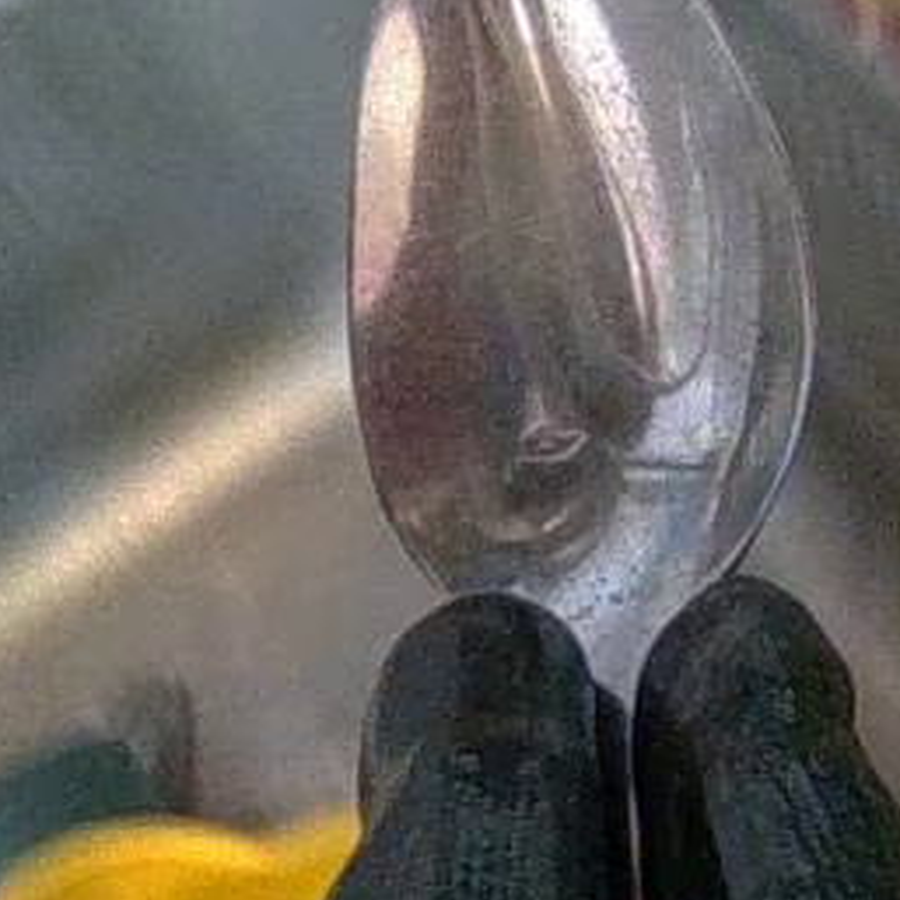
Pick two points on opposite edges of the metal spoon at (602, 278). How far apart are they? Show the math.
Physical span: about 4.3 cm
Opposite edges: (351, 278), (807, 278)
Span in pixels = 807 - 351 = 456 px
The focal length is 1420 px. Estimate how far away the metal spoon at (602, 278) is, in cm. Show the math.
Distance = focal length * physical span / span in pixels = 1420 * 4.3 / 456 = 13.4 cm
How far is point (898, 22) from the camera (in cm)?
16.2
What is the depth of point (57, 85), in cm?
26.2
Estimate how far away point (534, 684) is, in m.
0.084
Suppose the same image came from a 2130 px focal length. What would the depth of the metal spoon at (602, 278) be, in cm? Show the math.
Distance = focal length * physical span / span in pixels = 2130 * 4.3 / 456 = 20.1 cm
